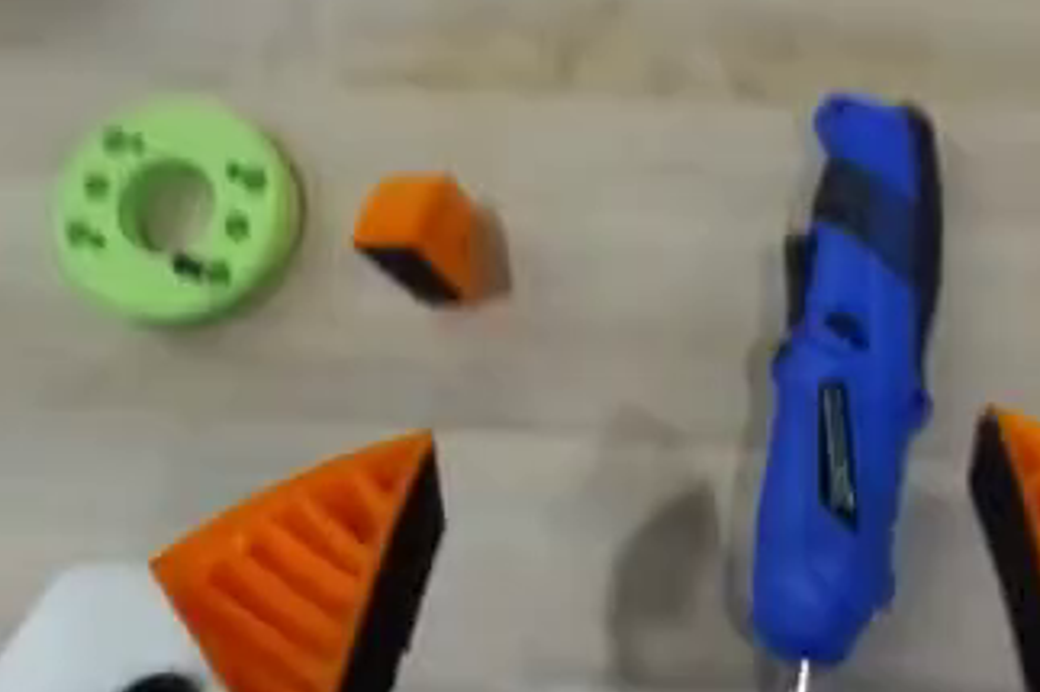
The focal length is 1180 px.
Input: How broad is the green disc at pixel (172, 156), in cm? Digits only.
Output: 8.9
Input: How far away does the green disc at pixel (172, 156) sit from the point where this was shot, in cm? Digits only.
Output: 44.4
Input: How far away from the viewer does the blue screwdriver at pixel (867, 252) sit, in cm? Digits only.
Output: 40.5
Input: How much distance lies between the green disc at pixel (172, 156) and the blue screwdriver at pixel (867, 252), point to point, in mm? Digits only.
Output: 262
